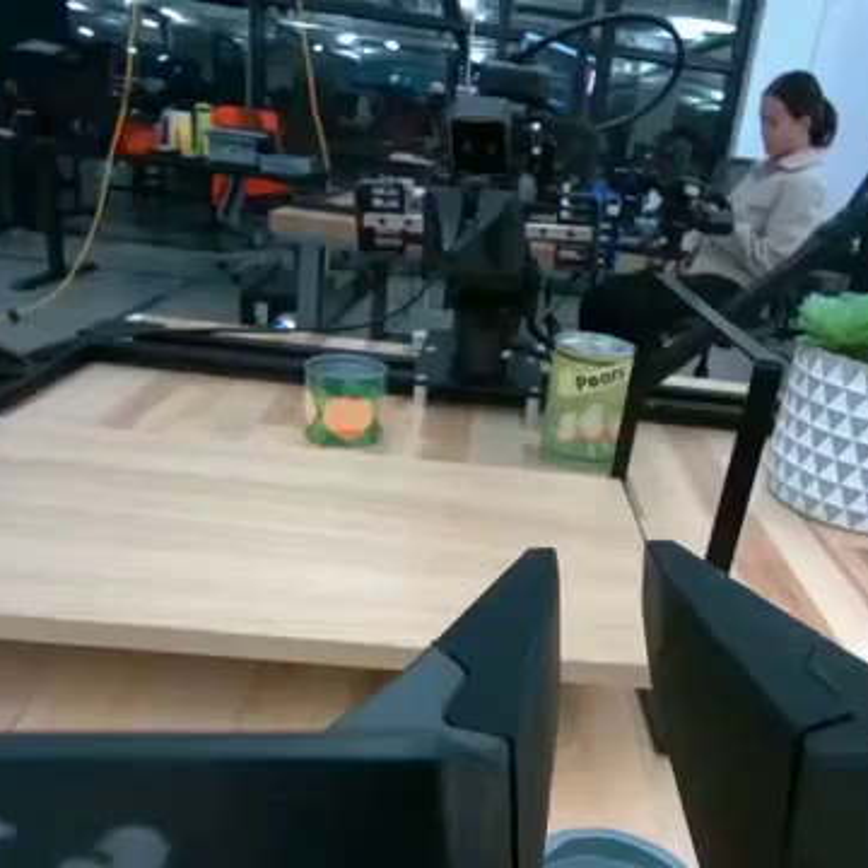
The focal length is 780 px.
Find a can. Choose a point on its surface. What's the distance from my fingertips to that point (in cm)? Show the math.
Where the fingertips would meet: pixel (598, 578), depth: about 11.0 cm
Can: pixel (591, 358), depth: about 58.0 cm
Ahead = object depth - fingertip depth = 58.0 - 11.0 = 47.0 cm
Right of the fingertips: about 3.9 cm
Down from the fingertips: about -8.1 cm
Straight-line distance = sqrt(ahead^2 + right^2 + down^2) = sqrt(47.0^2 + 3.9^2 + (-8.1)^2) = 47.9 cm
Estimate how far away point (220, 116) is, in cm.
327.0
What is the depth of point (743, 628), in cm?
7.7
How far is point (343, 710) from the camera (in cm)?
33.5
